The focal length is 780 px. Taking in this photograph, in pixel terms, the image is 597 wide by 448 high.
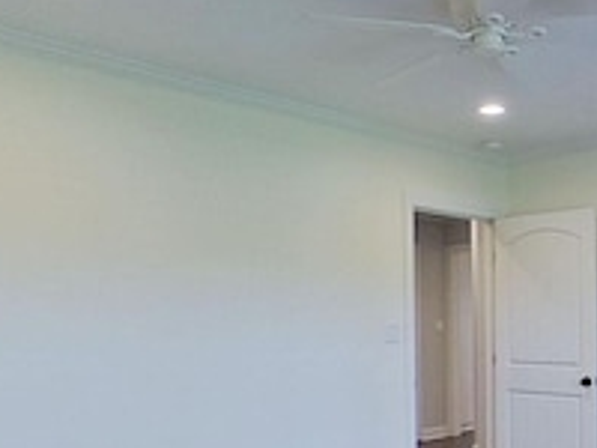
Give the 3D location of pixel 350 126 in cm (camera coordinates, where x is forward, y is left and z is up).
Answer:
(456, -33, 53)

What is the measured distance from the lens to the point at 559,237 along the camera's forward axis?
4.83 metres

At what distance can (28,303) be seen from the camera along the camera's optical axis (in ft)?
11.4

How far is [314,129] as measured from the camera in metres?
4.42

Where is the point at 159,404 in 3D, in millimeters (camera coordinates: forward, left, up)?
(3730, 604, -845)

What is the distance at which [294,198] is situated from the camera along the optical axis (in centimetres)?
430

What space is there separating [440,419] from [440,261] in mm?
1715

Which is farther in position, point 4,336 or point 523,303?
point 523,303

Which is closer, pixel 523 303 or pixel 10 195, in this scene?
pixel 10 195

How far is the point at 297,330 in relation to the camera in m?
4.21

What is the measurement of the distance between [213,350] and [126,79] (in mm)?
1288

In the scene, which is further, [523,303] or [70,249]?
[523,303]

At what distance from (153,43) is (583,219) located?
268cm

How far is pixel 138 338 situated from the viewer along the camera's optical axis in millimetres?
3721

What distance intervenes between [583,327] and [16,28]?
132 inches

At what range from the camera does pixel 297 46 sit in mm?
3482

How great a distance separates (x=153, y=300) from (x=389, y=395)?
5.03ft

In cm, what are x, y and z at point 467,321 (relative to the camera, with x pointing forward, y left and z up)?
(810, -182, -104)

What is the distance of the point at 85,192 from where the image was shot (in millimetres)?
3682

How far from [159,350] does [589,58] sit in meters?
2.35

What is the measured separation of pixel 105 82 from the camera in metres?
3.80
